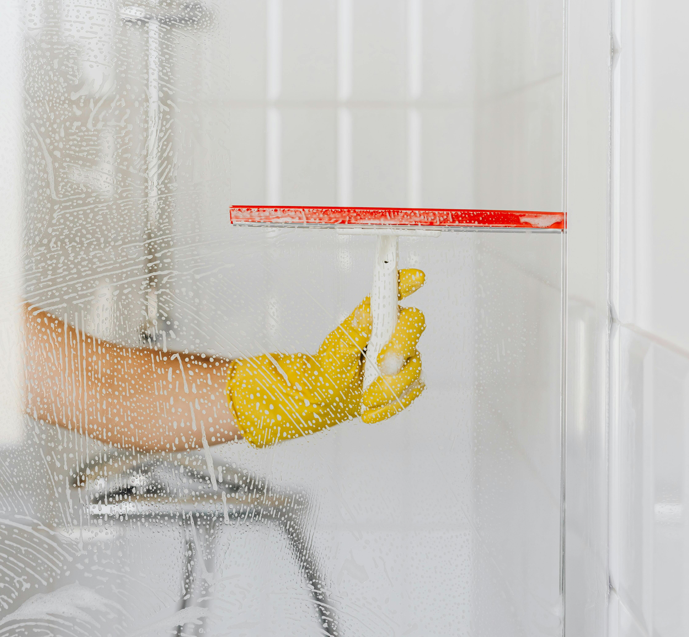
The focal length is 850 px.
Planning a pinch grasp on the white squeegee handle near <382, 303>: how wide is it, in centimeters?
around 2 cm

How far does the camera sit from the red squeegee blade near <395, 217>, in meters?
around 0.73 m

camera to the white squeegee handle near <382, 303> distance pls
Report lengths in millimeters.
around 740 mm

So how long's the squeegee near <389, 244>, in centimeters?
around 29 cm

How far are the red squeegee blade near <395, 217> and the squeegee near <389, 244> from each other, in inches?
around 1 in

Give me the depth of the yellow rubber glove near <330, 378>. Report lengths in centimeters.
around 74 cm

